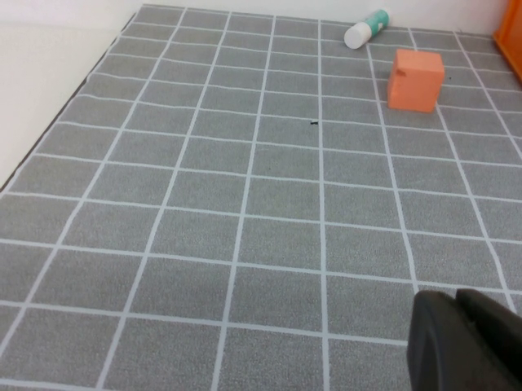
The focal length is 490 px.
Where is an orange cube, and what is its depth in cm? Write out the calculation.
Position in the image: (416, 81)
Endpoints: (412, 110), (419, 51)
Span in the image = sqrt((419 - 412)^2 + (110 - 51)^2) = 59 px
True span: about 4.8 cm
Depth = focal length * true span / span in the image = 490 * 4.8 / 59 = 39.9 cm
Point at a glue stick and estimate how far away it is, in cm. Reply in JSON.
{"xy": [367, 28], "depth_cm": 50.3}
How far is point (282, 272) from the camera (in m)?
0.27
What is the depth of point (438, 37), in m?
0.54
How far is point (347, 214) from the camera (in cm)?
31.3
